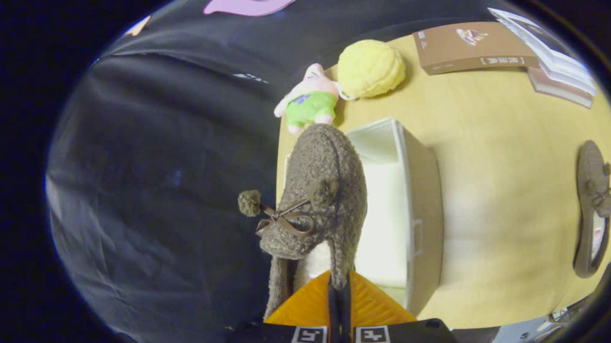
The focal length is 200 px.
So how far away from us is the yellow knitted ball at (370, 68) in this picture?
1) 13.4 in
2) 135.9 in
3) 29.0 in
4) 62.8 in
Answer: 1) 13.4 in
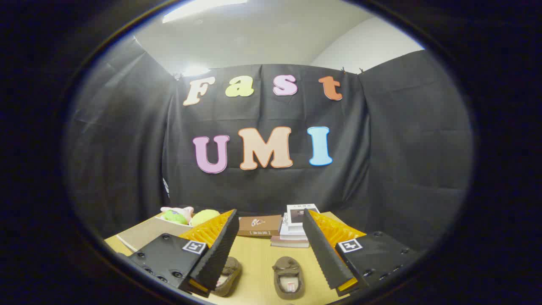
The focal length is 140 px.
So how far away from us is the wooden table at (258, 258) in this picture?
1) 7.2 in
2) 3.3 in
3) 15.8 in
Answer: 3) 15.8 in
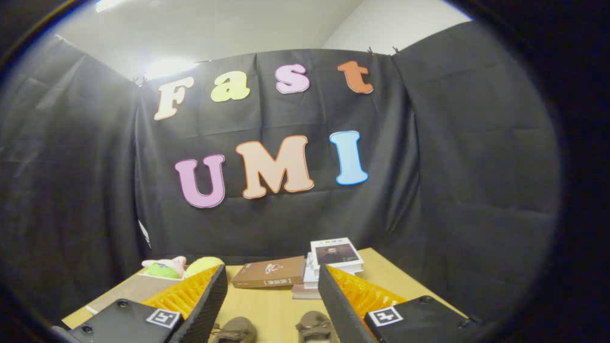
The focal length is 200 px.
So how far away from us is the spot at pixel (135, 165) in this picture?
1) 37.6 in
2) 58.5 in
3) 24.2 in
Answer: 1) 37.6 in
